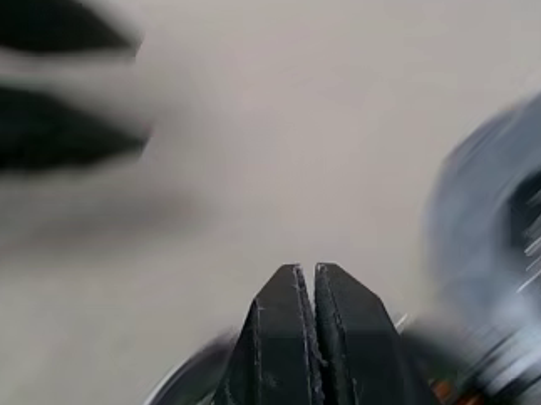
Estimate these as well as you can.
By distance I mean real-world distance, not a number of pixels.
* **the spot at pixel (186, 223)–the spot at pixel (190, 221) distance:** 0.1 cm
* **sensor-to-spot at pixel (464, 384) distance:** 14.6 cm
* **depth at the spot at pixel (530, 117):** 17.6 cm
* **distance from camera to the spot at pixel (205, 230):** 19.4 cm
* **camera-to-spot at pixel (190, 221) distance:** 19.6 cm
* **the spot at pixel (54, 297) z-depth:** 18.0 cm
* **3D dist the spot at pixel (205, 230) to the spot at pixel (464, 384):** 8.3 cm
